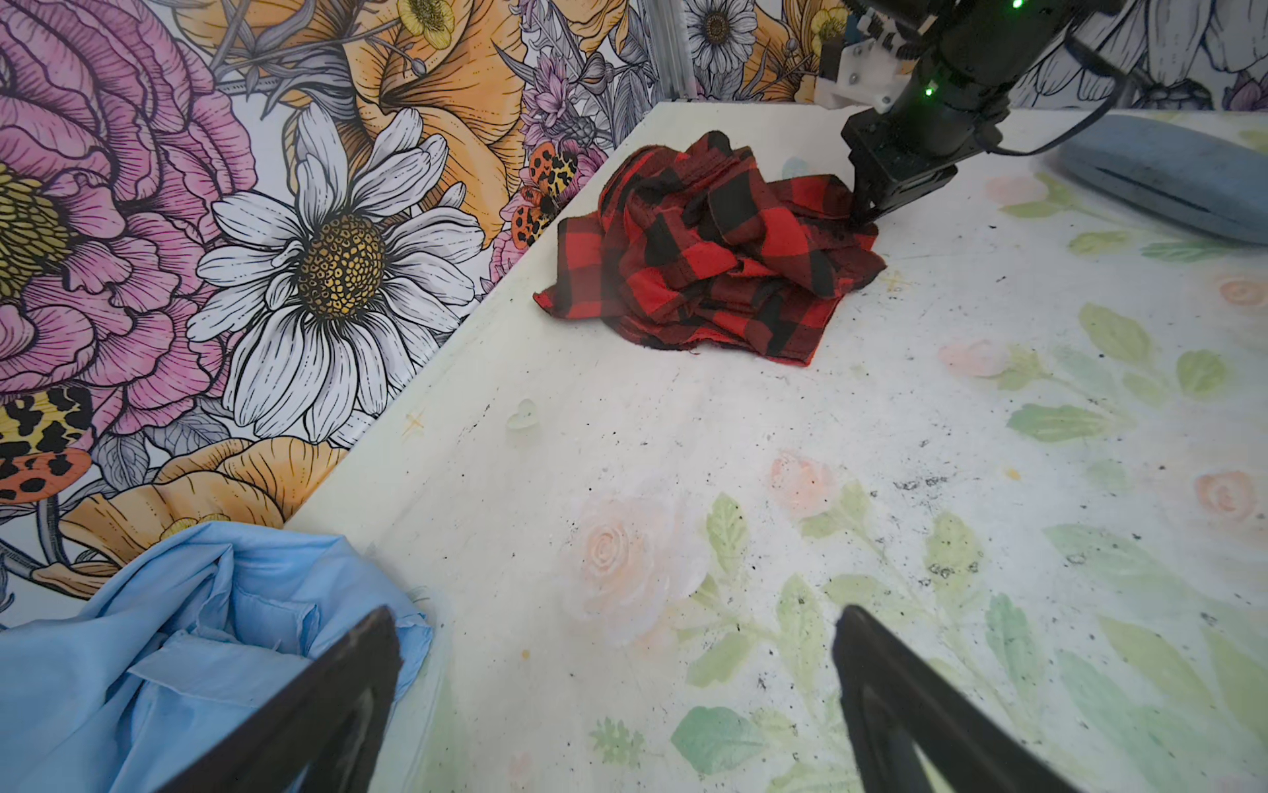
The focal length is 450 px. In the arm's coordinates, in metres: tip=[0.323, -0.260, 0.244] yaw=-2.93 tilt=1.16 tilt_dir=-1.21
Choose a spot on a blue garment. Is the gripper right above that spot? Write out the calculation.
Blue garment: at (129, 684)
Spot straight below the gripper: (743, 715)
Gap right in the picture ≈ -0.374 m
Gap up in the picture ≈ 0.021 m
Picture right, in the arm's axes = (cos(yaw), sin(yaw)) = (cos(-2.93), sin(-2.93)) = (-0.978, -0.210)
Picture up, in the arm's axes = (-sin(yaw), cos(yaw)) = (0.210, -0.978)
Move = gap right × picture right + gap up × picture up = -0.374 × (-0.978, -0.210) + 0.021 × (0.210, -0.978) = (0.370, 0.058) m
Target = tip + move = (0.323, -0.260) + (0.370, 0.058) = (0.693, -0.202) m
Length of the move = √(0.370² + 0.058²) = 0.375 m
Lined up (within 0.02 m)? 0.375 ≥ 0.02, so no
